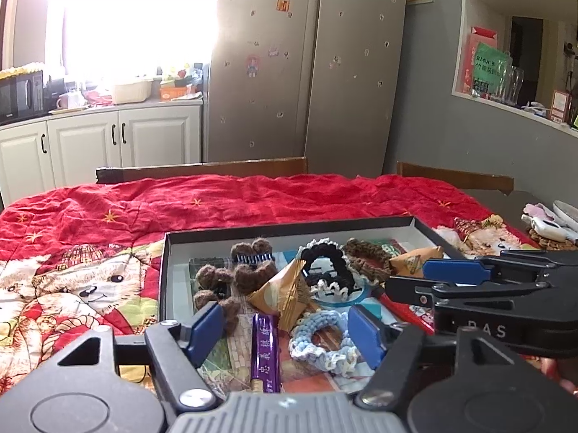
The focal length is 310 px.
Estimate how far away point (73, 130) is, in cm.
133.0
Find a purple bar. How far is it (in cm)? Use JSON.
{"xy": [265, 368], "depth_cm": 20.6}
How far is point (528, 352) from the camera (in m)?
0.101
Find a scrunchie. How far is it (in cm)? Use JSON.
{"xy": [341, 361], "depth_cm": 21.3}
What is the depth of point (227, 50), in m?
1.105
